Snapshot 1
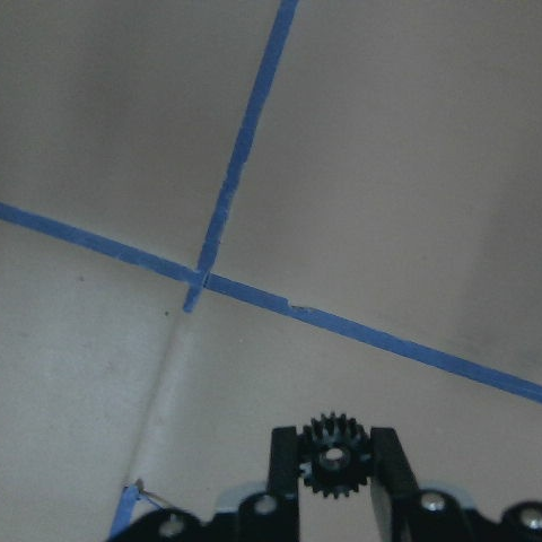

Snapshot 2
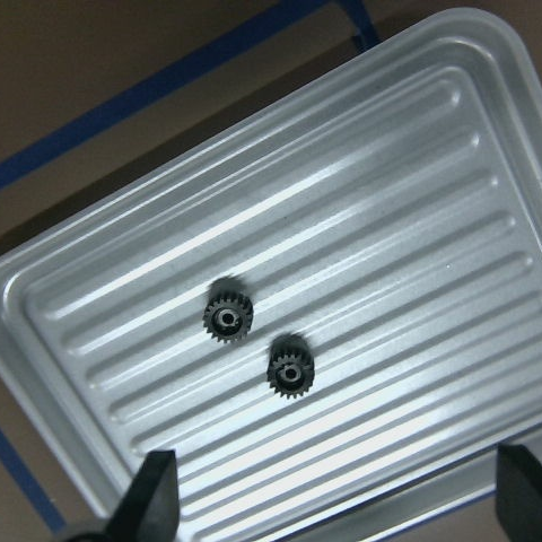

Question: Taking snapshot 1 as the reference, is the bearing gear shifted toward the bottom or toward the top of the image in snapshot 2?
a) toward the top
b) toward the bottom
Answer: a)

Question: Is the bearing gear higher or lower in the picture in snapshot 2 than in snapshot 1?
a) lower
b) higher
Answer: b)

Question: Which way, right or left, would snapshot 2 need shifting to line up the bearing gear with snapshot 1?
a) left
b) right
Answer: b)

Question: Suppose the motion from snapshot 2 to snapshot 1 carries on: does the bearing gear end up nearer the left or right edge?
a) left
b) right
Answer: b)

